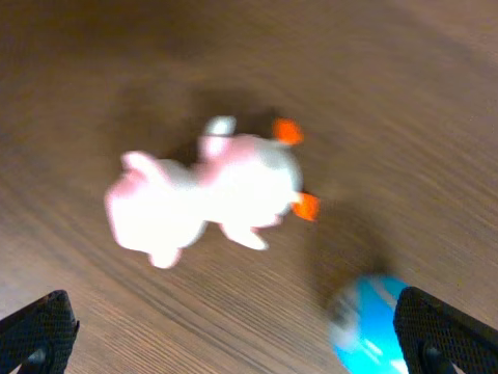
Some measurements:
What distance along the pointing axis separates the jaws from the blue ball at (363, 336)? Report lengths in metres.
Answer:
about 0.050 metres
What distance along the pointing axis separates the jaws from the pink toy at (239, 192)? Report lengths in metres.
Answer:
about 0.093 metres
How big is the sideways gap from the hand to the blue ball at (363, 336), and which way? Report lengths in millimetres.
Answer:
right by 65 millimetres
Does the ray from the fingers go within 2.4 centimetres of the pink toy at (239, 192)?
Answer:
yes
